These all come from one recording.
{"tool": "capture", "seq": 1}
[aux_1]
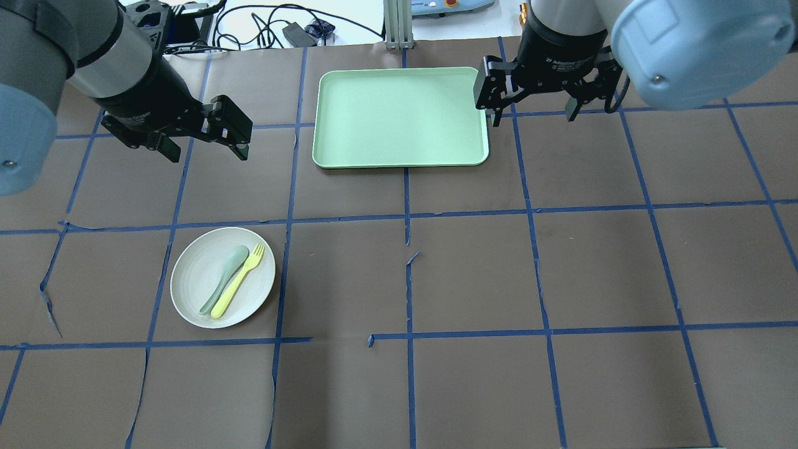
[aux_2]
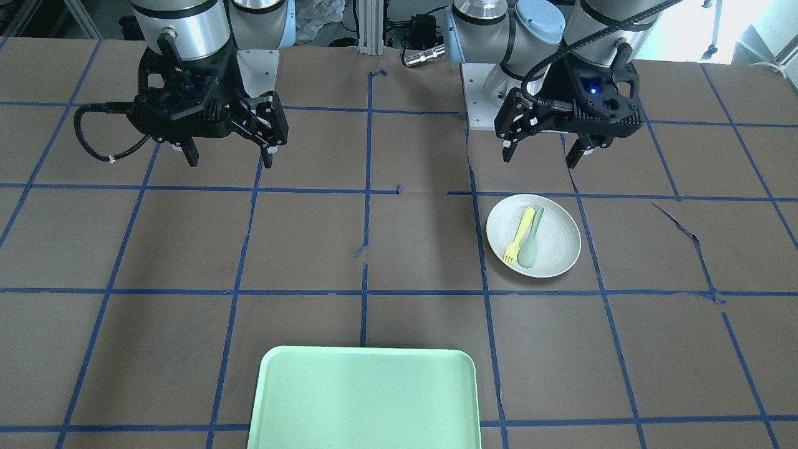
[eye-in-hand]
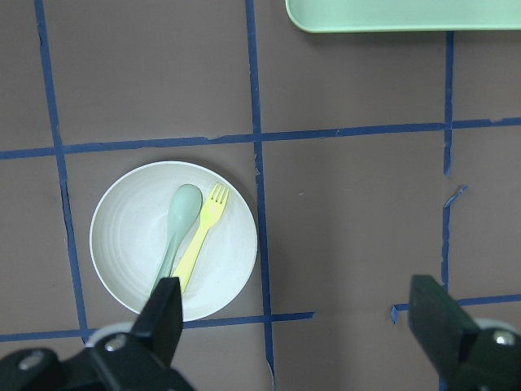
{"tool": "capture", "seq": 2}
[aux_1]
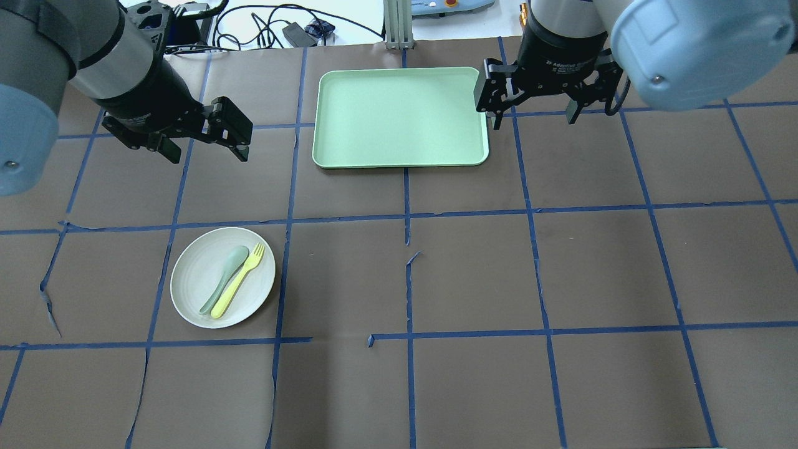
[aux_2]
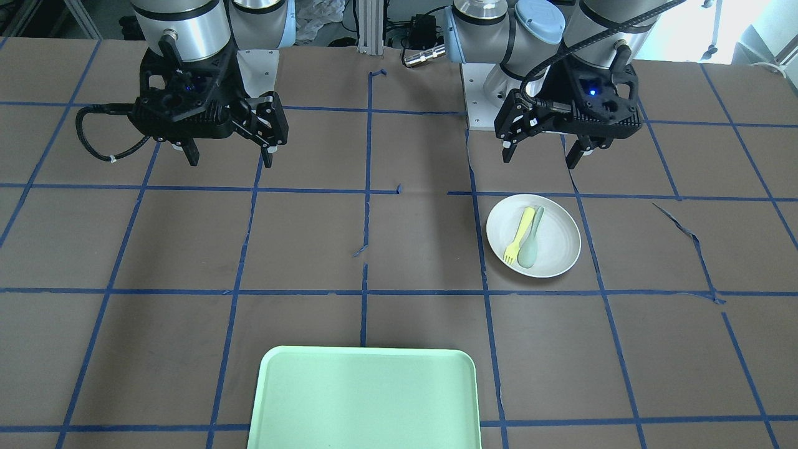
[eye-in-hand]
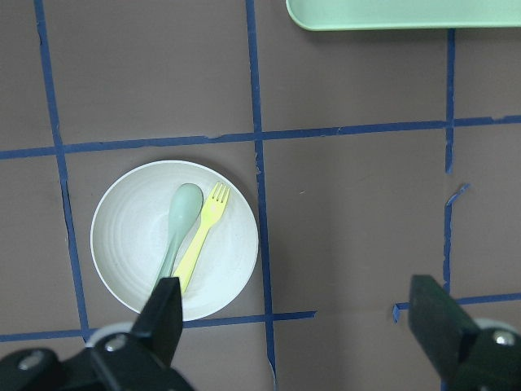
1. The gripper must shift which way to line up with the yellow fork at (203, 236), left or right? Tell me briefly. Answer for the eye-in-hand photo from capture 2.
Left for the yellow fork at (203, 236).
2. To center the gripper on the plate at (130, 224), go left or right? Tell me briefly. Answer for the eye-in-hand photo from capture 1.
I'm going with left.
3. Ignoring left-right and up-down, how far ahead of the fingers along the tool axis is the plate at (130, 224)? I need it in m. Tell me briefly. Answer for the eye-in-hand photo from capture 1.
Approximately 0.302 metres.
